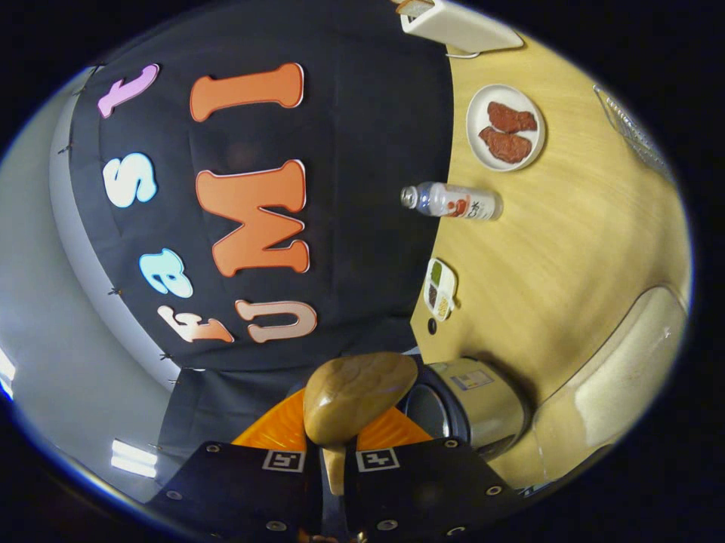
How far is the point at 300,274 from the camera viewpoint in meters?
0.73

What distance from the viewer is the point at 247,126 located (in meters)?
0.43

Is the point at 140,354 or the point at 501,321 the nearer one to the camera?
the point at 501,321

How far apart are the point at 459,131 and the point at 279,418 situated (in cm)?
66.0

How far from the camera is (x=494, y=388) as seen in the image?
0.28 m

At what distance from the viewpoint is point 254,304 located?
777 millimetres

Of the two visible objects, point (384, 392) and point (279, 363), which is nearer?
point (384, 392)

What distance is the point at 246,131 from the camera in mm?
441

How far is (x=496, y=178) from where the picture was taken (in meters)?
0.39

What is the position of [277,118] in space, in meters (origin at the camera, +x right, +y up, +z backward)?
(-0.183, 0.416, -0.438)

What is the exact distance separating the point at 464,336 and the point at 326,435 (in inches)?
21.74

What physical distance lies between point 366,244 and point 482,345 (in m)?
0.44

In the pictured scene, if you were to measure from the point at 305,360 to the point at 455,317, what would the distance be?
27.13 inches

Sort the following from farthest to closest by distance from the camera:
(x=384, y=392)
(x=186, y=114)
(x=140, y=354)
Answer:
(x=140, y=354)
(x=186, y=114)
(x=384, y=392)

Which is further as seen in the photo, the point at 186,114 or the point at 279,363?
the point at 279,363

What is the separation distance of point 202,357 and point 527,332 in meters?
1.23

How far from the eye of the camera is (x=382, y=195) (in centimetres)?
61.5

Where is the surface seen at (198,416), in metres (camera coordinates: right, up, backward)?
(-0.762, -0.816, -0.764)

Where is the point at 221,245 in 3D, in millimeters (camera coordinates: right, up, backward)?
(-410, 90, -620)

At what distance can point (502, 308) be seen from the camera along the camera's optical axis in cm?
40.8

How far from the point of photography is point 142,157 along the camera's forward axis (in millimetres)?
385

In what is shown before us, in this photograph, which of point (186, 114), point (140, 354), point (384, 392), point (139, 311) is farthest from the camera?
point (140, 354)

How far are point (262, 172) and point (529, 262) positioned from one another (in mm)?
618
